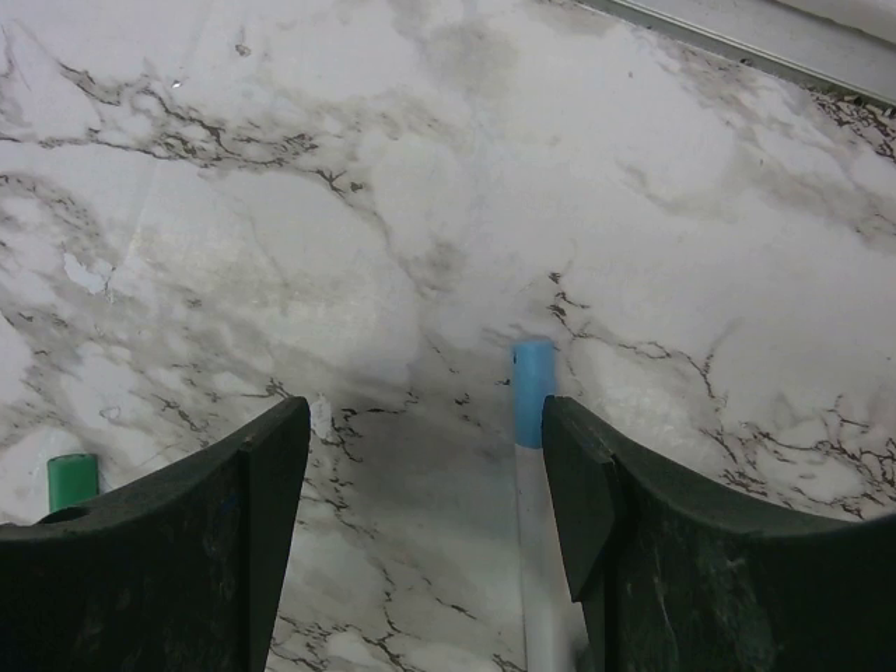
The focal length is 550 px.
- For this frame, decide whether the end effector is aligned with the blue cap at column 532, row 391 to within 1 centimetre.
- No
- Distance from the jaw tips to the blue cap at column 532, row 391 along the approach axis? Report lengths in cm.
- 1.0 centimetres
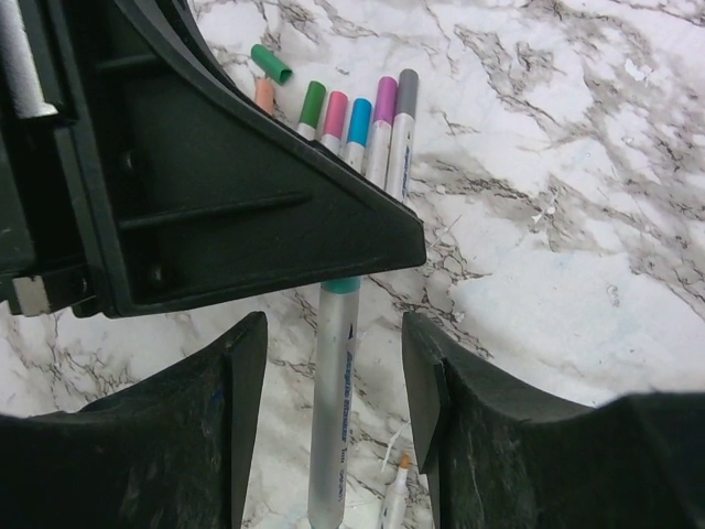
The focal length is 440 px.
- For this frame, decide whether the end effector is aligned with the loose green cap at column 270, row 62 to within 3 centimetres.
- No
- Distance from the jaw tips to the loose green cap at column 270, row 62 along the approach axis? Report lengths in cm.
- 21.1 centimetres
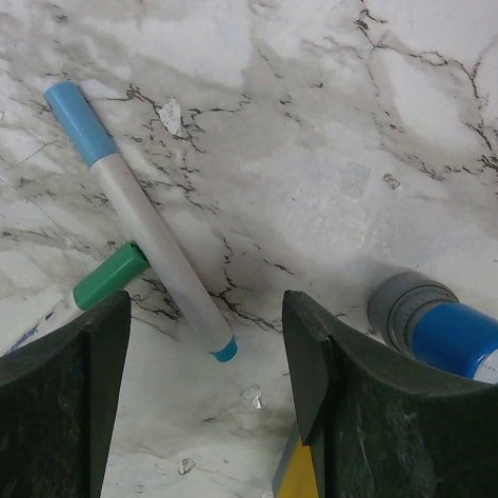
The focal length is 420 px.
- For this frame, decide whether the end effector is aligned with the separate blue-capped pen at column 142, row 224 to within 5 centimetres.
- Yes
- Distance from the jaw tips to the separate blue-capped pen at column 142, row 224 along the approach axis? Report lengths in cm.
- 2.7 centimetres
